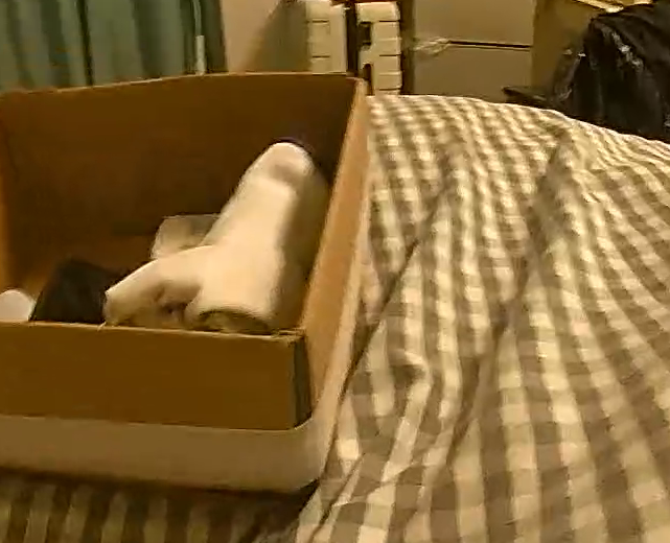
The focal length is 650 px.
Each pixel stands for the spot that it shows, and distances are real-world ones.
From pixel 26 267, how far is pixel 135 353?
9.02 inches

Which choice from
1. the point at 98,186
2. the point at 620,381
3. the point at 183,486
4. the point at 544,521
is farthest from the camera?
the point at 98,186

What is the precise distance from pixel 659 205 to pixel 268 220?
23.8 cm

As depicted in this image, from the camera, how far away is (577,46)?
132.6cm

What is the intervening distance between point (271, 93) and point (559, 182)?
0.179 metres

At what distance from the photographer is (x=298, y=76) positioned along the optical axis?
321mm

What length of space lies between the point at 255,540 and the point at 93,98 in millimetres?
252

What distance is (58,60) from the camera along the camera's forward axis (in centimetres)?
211.8

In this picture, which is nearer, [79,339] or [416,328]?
[79,339]

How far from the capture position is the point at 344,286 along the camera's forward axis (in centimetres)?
25.2

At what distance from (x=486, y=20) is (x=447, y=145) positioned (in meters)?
1.632

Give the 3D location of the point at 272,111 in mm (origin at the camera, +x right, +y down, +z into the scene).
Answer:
(-30, -86, 334)

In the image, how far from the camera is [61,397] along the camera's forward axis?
0.687ft

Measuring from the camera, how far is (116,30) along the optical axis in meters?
2.165

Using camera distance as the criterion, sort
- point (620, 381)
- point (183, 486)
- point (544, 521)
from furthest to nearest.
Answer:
point (183, 486)
point (620, 381)
point (544, 521)

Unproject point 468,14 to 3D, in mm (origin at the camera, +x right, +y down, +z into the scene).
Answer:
(418, -807, 1846)

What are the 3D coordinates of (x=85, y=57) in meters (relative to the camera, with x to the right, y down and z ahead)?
(-0.858, -0.830, 2.159)

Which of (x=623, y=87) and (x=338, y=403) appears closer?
(x=338, y=403)

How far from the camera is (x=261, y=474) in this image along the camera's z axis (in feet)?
0.753

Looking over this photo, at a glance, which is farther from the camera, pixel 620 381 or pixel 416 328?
pixel 416 328

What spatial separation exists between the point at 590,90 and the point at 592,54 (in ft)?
0.269

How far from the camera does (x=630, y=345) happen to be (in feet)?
0.792

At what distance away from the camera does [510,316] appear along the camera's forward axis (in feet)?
0.983
